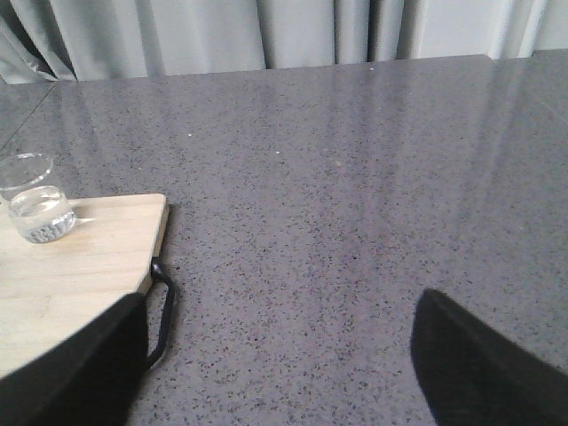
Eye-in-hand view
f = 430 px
Looking down the gripper's axis, the fingertips are behind the black handle by 202 millimeters.
Seen from the wrist camera, the black handle is offset from the fingertips by 100 millimeters left.
